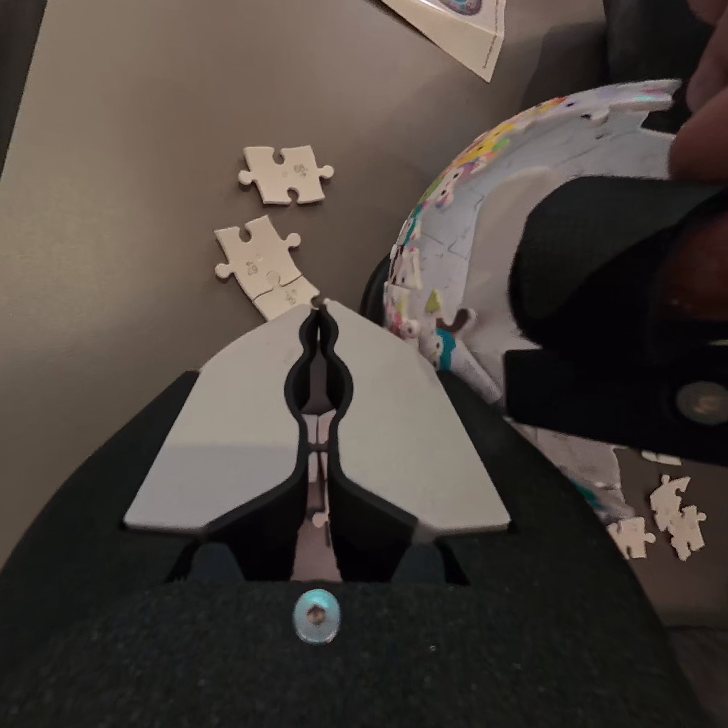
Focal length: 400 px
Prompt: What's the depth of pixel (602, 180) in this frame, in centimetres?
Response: about 6.5 cm

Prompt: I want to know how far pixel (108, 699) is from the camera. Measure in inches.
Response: about 1.7 in

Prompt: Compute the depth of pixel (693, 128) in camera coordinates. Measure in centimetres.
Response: about 6.6 cm

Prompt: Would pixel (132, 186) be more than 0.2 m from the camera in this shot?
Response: no

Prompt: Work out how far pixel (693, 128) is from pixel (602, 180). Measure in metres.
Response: about 0.017 m

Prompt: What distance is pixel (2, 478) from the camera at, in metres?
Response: about 0.115 m

